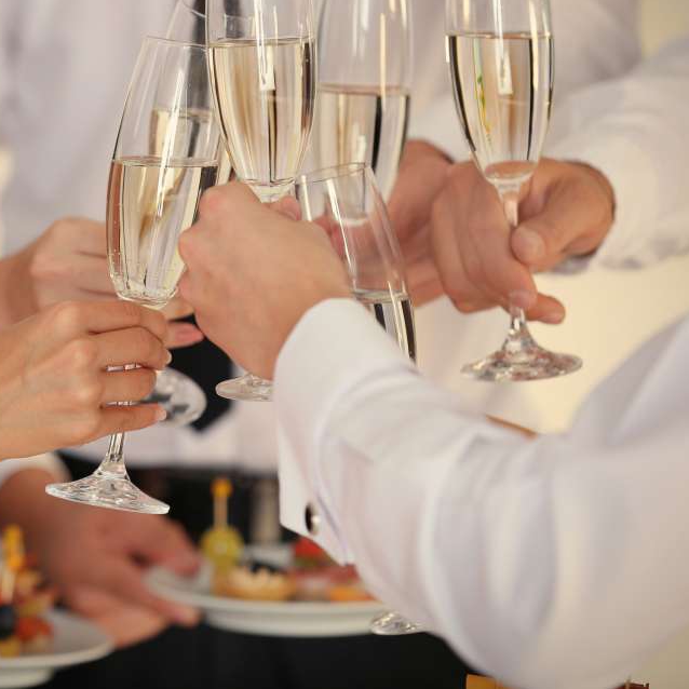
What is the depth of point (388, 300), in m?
1.167
